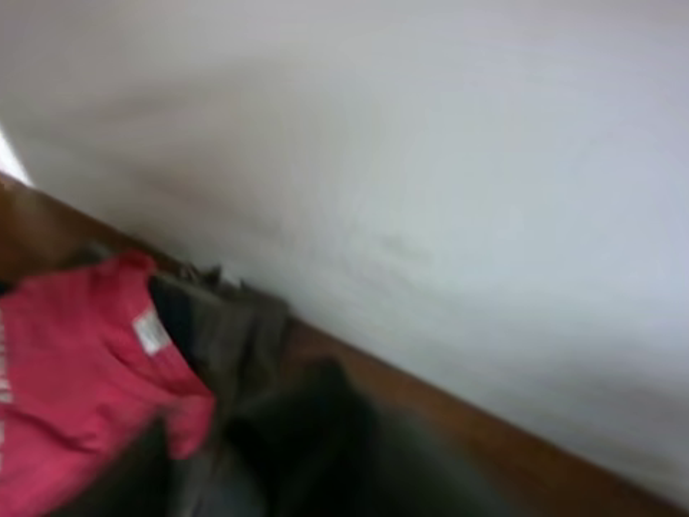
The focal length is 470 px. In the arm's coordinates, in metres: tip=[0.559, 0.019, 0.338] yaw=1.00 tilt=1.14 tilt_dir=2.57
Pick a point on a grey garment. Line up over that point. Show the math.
Grey garment: at (237, 331)
Going straight down, the gripper lands: below the image
Gap right in the image ≈ -0.042 m
Gap up in the image ≈ 0.199 m
Image right, in the arm's axes = (cos(yaw), sin(yaw)) = (cos(1.00), sin(1.00)) = (0.540, 0.841)
Image up, in the arm's axes = (-sin(yaw), cos(yaw)) = (-0.841, 0.540)
Move = gap right × image right + gap up × image up = -0.042 × (0.540, 0.841) + 0.199 × (-0.841, 0.540) = (-0.190, 0.072) m
Target = tip + move = (0.559, 0.019) + (-0.190, 0.072) = (0.369, 0.091) m
Distance to move = √((-0.190)² + 0.072²) = 0.203 m
Lined up before the move (within 0.02 m)? 0.203 ≥ 0.02, so no
